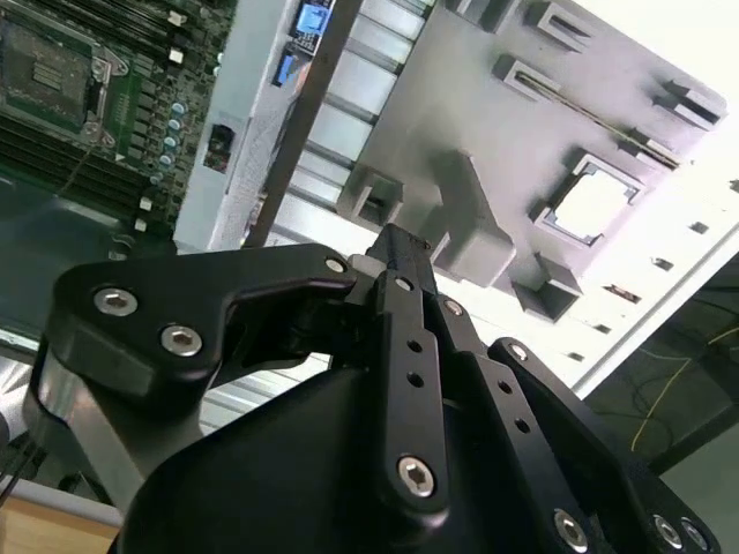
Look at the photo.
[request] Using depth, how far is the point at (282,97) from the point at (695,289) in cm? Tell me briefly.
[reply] I'd say 39.1 cm.
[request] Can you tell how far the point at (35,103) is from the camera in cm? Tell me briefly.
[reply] About 32.6 cm from the camera.
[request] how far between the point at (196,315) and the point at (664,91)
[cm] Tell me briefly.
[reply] 36.2 cm
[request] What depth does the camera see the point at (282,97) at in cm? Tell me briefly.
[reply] The camera is 23.7 cm from the point at (282,97).
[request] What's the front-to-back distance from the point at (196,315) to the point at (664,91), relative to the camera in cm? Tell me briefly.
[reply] About 23.9 cm.
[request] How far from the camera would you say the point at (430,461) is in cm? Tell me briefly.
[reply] About 6.6 cm.
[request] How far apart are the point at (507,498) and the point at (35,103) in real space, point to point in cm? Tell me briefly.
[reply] They're about 39.8 cm apart.
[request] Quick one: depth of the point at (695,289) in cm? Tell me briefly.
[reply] 40.4 cm.
